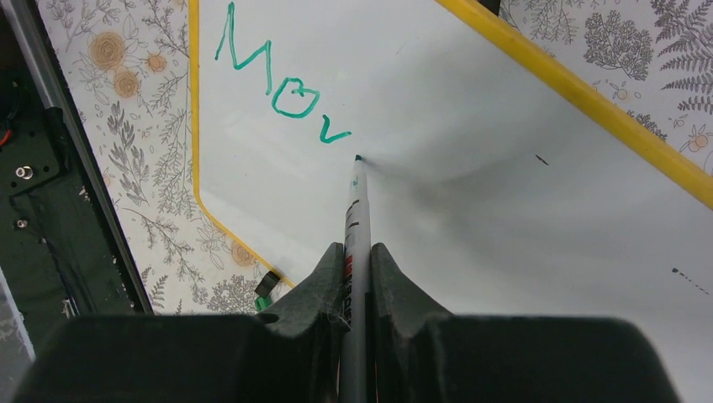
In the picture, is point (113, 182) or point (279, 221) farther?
point (113, 182)

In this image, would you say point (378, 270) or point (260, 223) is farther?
point (260, 223)

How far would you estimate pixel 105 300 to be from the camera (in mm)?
378

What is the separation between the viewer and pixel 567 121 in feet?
0.392

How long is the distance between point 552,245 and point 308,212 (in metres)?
0.149

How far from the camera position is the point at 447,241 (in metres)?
0.190

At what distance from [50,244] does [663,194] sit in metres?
0.502

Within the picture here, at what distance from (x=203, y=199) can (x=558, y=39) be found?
35.8 cm

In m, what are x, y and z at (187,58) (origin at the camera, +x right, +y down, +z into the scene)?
(-0.177, -0.151, 0.368)

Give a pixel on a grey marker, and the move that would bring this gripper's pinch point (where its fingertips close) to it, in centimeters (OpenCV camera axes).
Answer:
(356, 210), offset (0.0, -1.6, 0.0)

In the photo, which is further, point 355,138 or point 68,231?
point 68,231

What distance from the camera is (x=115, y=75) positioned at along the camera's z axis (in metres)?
0.376

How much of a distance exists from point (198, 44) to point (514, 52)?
164 millimetres

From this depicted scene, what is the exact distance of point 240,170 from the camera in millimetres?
256

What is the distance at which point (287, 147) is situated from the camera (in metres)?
0.211

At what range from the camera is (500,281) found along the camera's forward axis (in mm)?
187

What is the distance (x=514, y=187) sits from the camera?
0.147m

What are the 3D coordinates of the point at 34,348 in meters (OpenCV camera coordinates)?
(-0.345, 0.151, 0.381)
